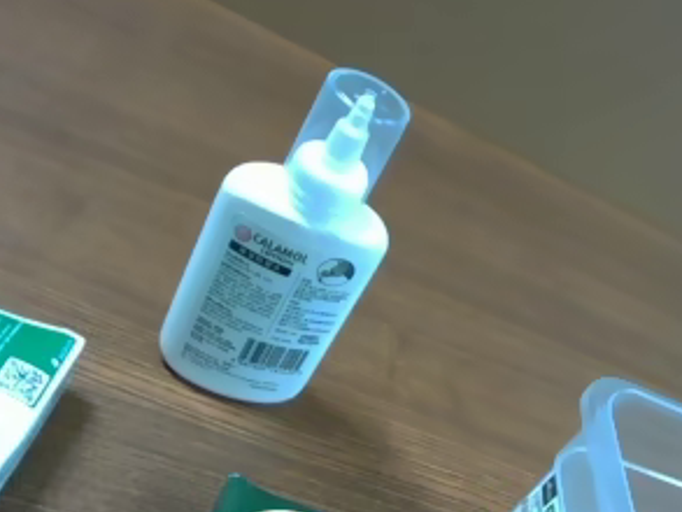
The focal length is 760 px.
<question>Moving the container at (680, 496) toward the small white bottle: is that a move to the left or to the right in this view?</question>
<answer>Left.</answer>
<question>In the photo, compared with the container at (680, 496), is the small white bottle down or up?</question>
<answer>Up.</answer>
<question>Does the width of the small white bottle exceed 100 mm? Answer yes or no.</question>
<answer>No.</answer>
